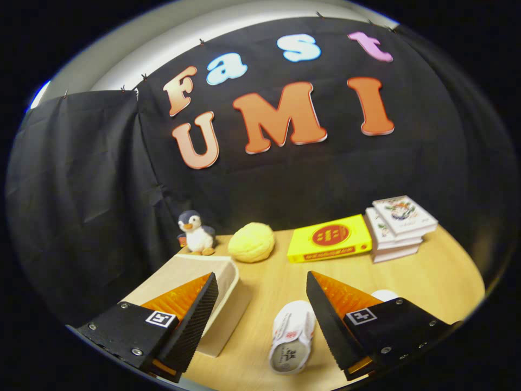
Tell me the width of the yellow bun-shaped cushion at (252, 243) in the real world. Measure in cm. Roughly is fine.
Approx. 15 centimetres.
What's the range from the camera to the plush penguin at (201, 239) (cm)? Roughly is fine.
Approx. 71 centimetres.
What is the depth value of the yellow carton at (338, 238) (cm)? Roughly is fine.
Approx. 51 centimetres.
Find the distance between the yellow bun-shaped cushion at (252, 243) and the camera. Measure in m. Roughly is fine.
Approx. 0.56 metres.
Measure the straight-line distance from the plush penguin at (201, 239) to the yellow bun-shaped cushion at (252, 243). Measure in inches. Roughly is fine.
Approx. 11 inches.
